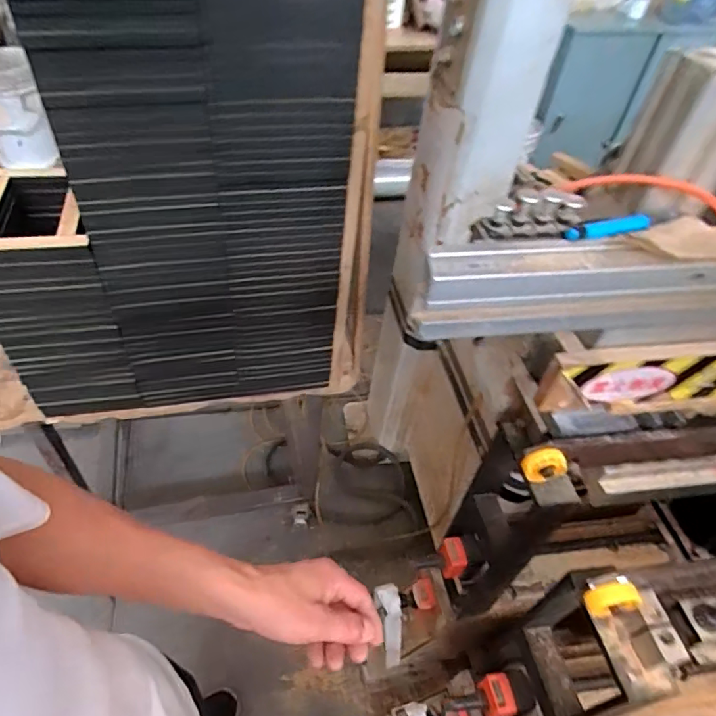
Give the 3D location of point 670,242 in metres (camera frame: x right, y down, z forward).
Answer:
(0.276, -0.102, 0.495)

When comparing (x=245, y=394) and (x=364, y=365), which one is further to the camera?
(x=364, y=365)

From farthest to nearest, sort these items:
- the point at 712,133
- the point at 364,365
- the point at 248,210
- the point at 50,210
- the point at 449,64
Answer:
1. the point at 364,365
2. the point at 449,64
3. the point at 50,210
4. the point at 248,210
5. the point at 712,133

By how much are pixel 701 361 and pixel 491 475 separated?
1.145 feet

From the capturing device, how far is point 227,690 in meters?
1.263

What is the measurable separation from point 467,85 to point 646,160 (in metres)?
0.537

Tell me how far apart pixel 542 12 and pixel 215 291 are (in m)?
0.659

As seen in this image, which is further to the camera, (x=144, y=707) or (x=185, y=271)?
(x=185, y=271)

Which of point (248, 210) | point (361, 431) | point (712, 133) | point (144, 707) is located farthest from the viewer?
point (361, 431)

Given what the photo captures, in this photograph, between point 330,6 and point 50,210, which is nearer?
point 330,6

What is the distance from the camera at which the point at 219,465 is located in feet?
5.877

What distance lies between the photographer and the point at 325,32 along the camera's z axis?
67.0 cm

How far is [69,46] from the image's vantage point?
554 millimetres

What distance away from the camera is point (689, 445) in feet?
2.303

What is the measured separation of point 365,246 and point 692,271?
500 millimetres

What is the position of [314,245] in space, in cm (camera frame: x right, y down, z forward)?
(-7.2, -17.9, 83.4)

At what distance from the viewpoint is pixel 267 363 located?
101.5 cm

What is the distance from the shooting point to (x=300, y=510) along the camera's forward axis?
5.188 ft

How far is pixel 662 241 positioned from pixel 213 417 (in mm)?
1793

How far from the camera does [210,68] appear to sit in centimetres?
60.5

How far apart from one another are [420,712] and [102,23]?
1135 mm

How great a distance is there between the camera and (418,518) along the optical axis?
1660 mm

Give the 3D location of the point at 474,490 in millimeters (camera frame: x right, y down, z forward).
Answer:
(194, 226, 896)
